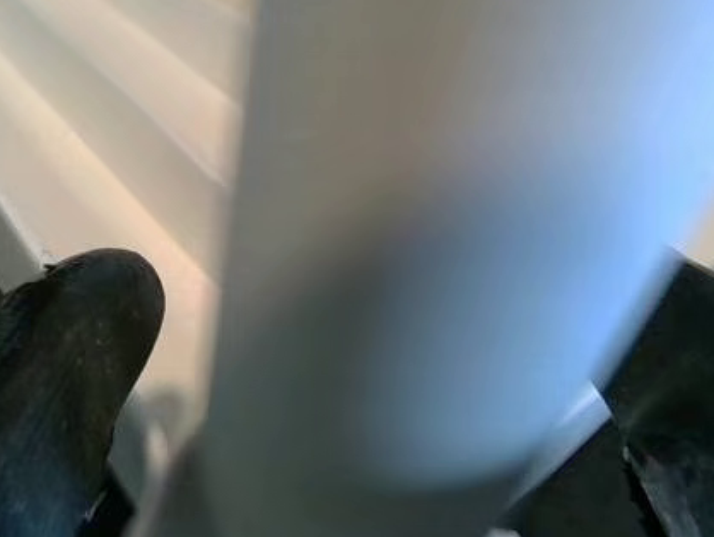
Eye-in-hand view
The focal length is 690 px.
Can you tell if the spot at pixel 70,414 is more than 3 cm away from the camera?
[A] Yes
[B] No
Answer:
A
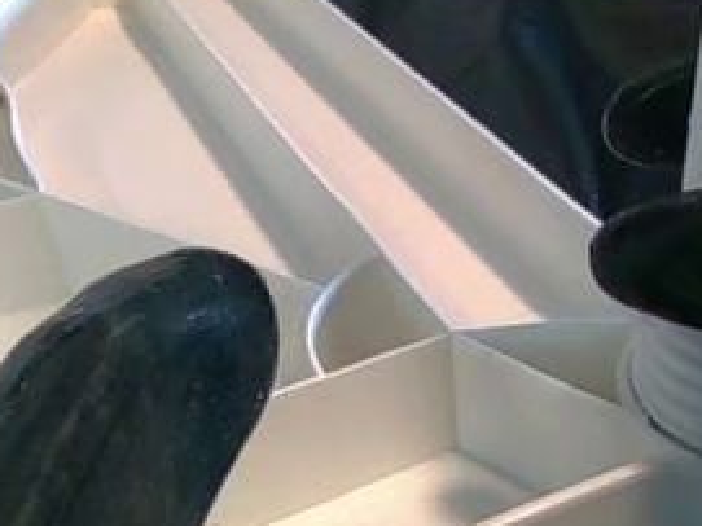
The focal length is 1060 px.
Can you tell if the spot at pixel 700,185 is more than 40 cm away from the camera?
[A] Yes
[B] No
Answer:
B
